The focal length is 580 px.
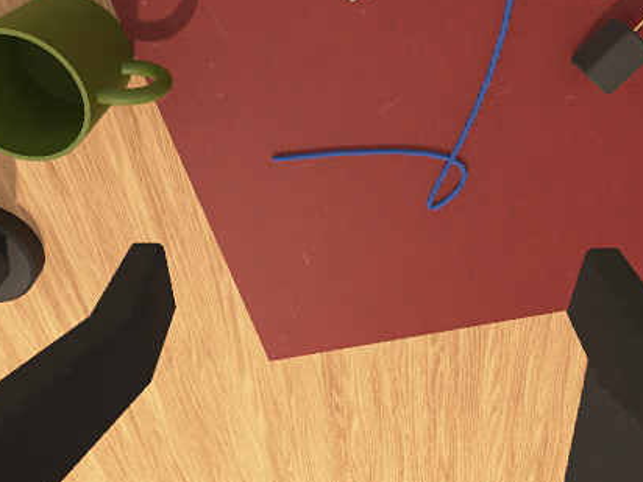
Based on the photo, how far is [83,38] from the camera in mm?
334

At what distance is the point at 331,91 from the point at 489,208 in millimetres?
158

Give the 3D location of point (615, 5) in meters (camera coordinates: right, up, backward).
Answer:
(0.189, 0.152, -0.366)

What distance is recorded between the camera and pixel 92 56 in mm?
334

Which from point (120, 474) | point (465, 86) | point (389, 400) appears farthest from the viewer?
point (120, 474)

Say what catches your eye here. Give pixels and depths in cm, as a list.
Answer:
- plug (617,52): 35.2 cm
- mug (36,86): 39.8 cm

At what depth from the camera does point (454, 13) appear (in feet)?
1.218

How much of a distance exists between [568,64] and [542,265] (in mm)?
174

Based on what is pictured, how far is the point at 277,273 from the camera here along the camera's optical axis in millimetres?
500

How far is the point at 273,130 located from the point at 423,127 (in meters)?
0.109

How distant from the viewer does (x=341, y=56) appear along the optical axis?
1.278ft

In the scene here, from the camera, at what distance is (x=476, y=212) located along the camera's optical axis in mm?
461

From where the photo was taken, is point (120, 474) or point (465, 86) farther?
point (120, 474)

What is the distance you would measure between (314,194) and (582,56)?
0.690 ft

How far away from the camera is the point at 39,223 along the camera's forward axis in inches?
18.76

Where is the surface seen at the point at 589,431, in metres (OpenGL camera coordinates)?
(0.906, -0.643, -1.986)

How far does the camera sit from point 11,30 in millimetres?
301

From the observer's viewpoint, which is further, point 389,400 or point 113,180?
point 389,400
